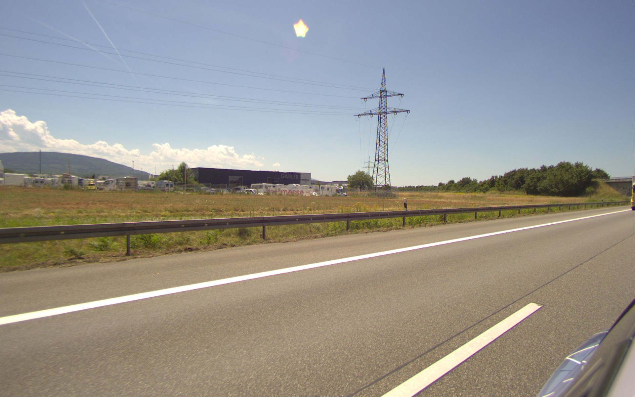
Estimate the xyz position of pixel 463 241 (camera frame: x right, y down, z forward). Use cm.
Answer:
(482, 145, 1053)

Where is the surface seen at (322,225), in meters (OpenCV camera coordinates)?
(0.44, 1.43, 15.82)

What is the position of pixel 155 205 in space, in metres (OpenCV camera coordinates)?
(-8.35, 0.55, 17.42)

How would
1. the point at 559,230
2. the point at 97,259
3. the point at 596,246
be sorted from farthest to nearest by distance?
the point at 559,230
the point at 596,246
the point at 97,259

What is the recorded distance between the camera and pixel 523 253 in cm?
833

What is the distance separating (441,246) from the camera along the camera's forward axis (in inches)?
371

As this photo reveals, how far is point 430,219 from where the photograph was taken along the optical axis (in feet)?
59.6

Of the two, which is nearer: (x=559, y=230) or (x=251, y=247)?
(x=251, y=247)

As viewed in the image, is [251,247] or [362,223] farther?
[362,223]

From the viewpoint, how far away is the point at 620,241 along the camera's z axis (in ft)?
34.2

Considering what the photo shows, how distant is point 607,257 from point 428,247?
3998 millimetres

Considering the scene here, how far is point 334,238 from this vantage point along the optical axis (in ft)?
36.1

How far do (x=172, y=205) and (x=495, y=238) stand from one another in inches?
566

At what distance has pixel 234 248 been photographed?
29.4 ft

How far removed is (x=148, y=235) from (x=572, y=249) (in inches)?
475

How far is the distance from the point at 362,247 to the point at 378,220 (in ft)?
27.4

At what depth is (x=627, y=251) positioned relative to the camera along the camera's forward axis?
337 inches

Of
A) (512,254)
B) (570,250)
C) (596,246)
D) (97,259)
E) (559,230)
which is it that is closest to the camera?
(97,259)

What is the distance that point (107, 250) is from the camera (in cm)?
939

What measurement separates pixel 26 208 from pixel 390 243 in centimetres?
1400

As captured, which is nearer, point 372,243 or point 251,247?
point 251,247

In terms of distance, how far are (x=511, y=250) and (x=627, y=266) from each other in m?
2.25

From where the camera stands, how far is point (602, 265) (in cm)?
684
